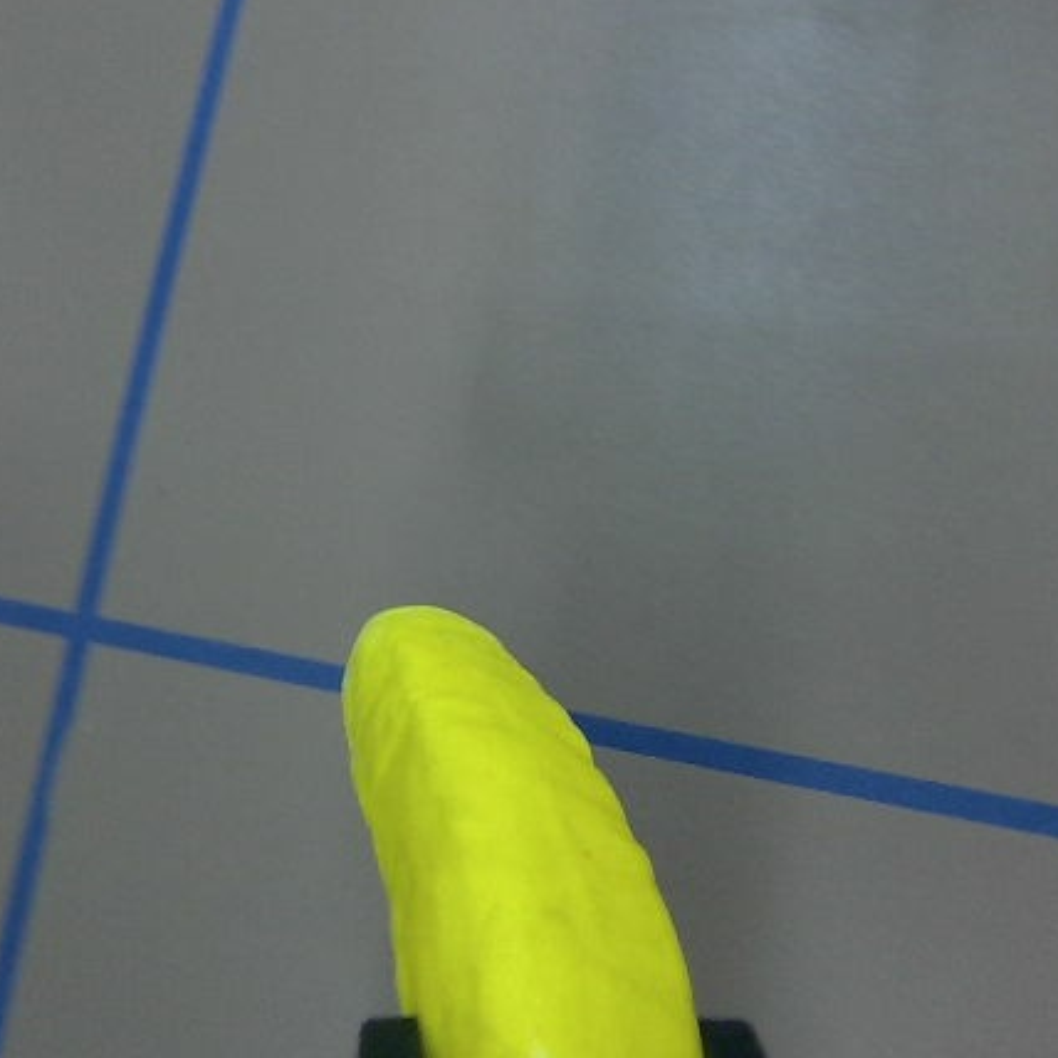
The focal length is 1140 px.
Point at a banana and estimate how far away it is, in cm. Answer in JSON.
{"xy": [537, 947], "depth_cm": 14.0}
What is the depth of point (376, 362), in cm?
45.1
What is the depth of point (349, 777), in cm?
41.7
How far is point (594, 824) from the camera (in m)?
0.164
